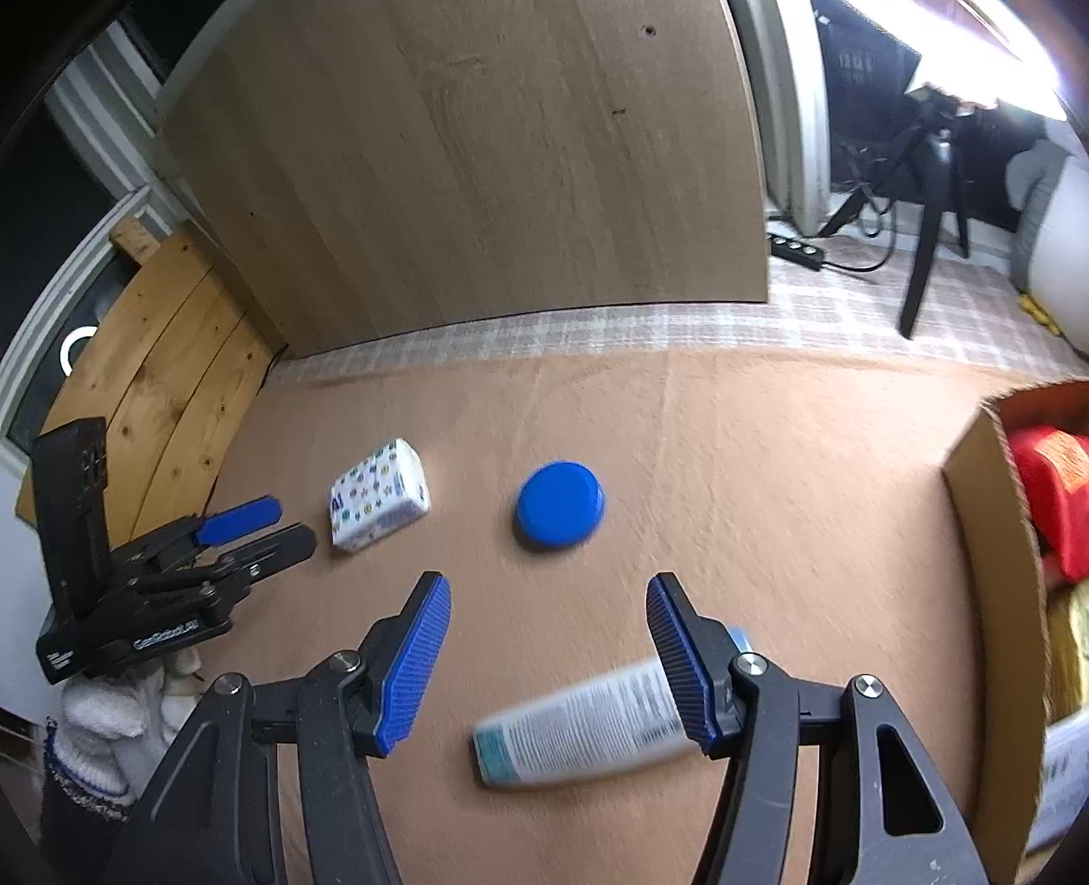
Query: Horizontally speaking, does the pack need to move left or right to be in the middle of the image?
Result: right
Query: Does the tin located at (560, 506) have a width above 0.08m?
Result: No
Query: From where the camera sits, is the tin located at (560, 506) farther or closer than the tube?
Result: farther
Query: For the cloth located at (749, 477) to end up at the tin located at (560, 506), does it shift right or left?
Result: left
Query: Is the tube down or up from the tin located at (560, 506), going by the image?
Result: down
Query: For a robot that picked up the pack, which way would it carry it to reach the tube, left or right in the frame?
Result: right
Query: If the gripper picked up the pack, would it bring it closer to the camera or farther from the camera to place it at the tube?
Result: closer
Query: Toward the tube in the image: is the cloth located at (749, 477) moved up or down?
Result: down
